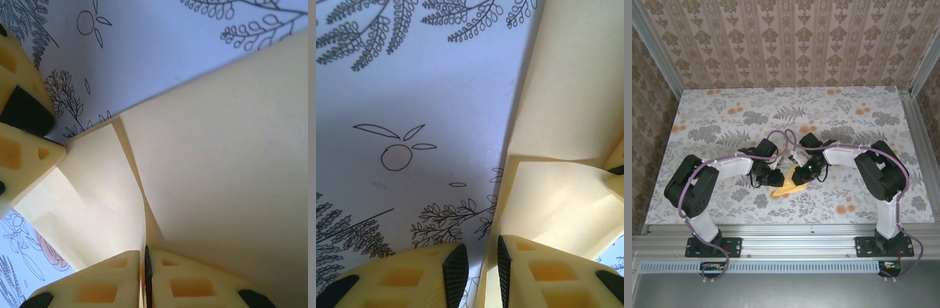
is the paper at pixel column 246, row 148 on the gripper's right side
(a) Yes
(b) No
(a) Yes
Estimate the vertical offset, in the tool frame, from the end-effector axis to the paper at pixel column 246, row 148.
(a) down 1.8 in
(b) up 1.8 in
(b) up 1.8 in
